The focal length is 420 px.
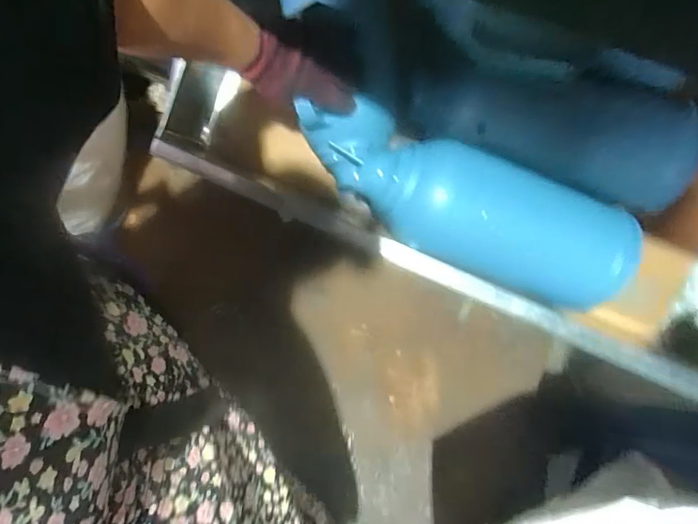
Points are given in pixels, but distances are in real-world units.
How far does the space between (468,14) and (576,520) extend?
594 mm

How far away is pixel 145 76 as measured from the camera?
2.861 feet

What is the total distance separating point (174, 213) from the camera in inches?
36.66

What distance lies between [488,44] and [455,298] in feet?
1.387

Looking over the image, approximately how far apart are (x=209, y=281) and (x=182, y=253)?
0.090 meters

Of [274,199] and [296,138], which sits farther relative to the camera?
[296,138]

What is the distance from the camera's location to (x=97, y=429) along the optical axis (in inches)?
7.33

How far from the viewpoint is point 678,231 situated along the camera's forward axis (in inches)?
29.69

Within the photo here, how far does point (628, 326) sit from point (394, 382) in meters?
0.383

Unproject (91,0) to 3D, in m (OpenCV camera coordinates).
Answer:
(-0.155, -0.158, 0.241)

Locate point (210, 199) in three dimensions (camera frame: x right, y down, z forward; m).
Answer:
(-0.318, -0.144, 0.944)

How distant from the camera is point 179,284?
37.27 inches

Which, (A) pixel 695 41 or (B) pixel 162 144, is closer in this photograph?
(A) pixel 695 41

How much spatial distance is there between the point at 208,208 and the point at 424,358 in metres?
0.571

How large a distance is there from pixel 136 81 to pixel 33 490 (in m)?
0.921

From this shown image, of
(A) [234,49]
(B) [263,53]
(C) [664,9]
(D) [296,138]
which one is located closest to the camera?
(C) [664,9]

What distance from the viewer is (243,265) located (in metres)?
0.989

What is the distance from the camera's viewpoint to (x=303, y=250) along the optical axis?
3.247 ft

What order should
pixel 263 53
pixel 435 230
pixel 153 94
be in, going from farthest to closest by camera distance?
pixel 153 94 → pixel 435 230 → pixel 263 53

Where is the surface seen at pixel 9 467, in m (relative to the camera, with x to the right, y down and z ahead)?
(-0.128, 0.078, 0.148)

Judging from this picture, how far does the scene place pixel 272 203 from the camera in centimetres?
60.4

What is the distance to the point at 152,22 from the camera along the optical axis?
0.325 meters

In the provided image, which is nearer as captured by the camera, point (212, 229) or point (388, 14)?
point (388, 14)
